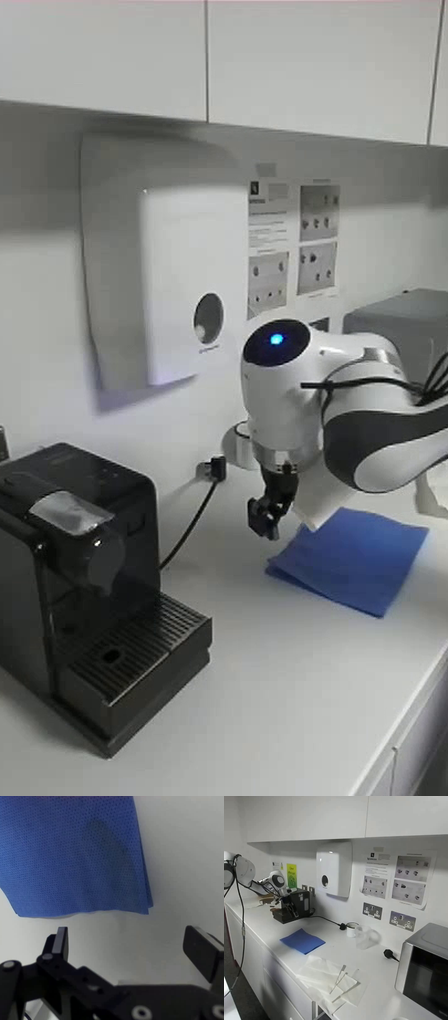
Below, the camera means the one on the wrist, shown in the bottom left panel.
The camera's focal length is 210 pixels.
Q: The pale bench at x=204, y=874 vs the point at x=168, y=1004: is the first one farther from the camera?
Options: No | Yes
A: Yes
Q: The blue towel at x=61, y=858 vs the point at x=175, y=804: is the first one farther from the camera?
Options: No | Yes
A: Yes
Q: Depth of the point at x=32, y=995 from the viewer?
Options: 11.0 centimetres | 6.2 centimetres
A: 11.0 centimetres
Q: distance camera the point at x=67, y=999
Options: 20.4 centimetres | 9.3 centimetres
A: 9.3 centimetres
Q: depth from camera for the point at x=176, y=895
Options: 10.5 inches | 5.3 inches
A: 10.5 inches
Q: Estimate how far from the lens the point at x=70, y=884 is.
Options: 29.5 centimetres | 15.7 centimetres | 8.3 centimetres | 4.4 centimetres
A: 29.5 centimetres
